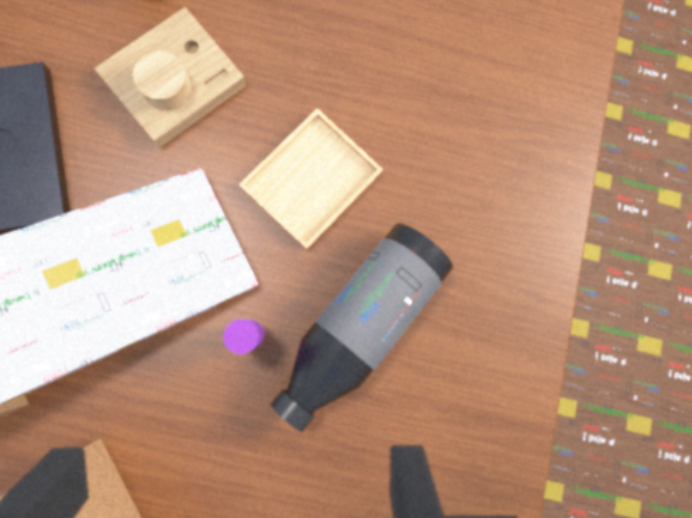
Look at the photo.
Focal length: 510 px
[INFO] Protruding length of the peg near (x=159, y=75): 0.021 metres
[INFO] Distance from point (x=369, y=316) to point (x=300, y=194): 0.119 metres
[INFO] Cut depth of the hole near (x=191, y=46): 0.009 metres
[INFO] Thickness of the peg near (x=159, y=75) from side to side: 0.037 metres
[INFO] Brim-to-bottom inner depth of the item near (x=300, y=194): 0.008 metres
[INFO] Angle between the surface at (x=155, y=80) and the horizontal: 0°
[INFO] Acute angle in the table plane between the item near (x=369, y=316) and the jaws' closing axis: 50°
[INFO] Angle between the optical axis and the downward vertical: 9°
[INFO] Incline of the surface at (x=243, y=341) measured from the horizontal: 0°
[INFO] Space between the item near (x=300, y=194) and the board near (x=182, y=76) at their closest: 0.057 metres
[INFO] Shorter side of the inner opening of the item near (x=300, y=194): 0.066 metres
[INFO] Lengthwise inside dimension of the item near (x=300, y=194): 0.082 metres
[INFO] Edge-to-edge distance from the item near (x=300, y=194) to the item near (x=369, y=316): 0.039 metres
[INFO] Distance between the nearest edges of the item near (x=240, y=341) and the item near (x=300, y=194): 0.067 metres
